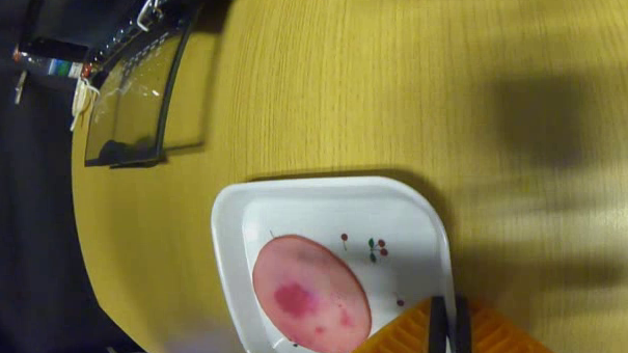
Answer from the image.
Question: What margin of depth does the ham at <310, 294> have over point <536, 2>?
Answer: Around 67 millimetres deeper.

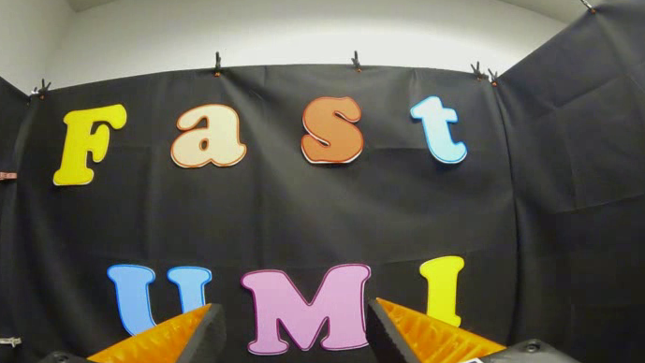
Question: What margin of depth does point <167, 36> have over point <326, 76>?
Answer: Around 231 millimetres deeper.

